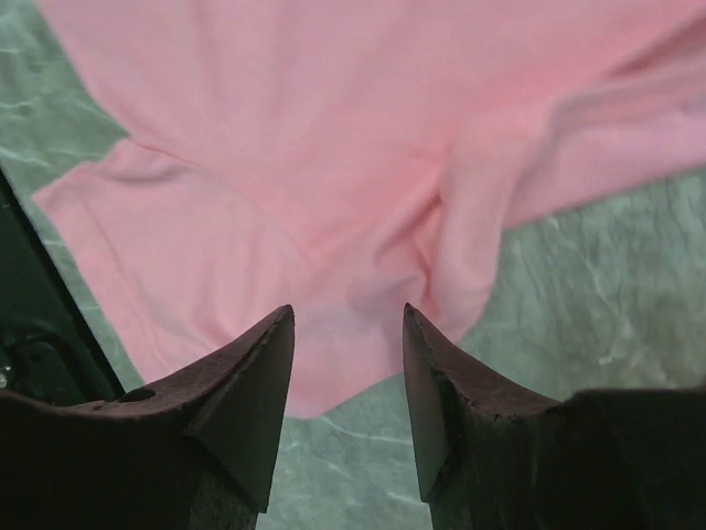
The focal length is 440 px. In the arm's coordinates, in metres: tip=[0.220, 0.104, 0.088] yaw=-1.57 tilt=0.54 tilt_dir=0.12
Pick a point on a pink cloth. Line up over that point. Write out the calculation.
Pink cloth: at (329, 157)
Where the gripper would land: (363, 248)
Gap right in the image ≈ -0.017 m
Gap up in the image ≈ 0.046 m
Image right, in the arm's axes = (cos(yaw), sin(yaw)) = (cos(-1.57), sin(-1.57)) = (0.001, -1.000)
Image up, in the arm's axes = (-sin(yaw), cos(yaw)) = (1.000, 0.001)
Move = gap right × image right + gap up × image up = -0.017 × (0.001, -1.000) + 0.046 × (1.000, 0.001) = (0.046, 0.017) m
Goal = tip + move = (0.220, 0.104) + (0.046, 0.017) = (0.266, 0.121) m
Distance to move = √(0.046² + 0.017²) = 0.049 m
Lined up before the move (within 0.02 m)? 0.049 ≥ 0.02, so no
